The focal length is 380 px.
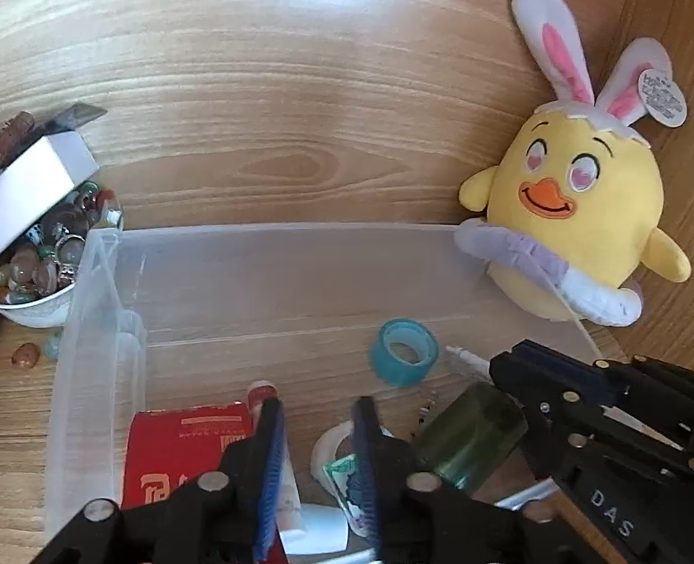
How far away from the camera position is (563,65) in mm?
235

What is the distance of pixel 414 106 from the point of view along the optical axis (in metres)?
0.273

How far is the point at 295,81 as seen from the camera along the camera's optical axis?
0.231 meters

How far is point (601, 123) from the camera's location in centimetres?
21.9

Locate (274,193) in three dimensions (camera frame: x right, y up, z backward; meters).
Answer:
(-0.055, 0.069, -0.285)

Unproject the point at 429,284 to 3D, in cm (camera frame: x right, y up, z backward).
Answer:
(5.7, -0.1, -25.9)

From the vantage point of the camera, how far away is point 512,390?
16.1 cm

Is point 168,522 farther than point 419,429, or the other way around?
point 419,429

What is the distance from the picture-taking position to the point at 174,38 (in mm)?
180

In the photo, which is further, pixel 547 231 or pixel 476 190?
pixel 476 190

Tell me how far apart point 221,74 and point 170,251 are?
0.404 feet

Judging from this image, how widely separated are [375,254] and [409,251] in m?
0.022

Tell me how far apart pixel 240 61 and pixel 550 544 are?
0.877 feet

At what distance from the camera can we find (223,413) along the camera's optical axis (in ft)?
0.496

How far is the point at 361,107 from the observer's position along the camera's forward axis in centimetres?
26.1

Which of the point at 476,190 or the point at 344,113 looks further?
the point at 476,190

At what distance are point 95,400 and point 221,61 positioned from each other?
20.5cm

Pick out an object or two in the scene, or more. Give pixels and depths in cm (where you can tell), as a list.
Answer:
- blue tape roll (403, 351): 22.9 cm
- red booklet (191, 471)
- white box (23, 192): 13.8 cm
- clear plastic bin (259, 260)
- dark green bottle (470, 440): 15.9 cm
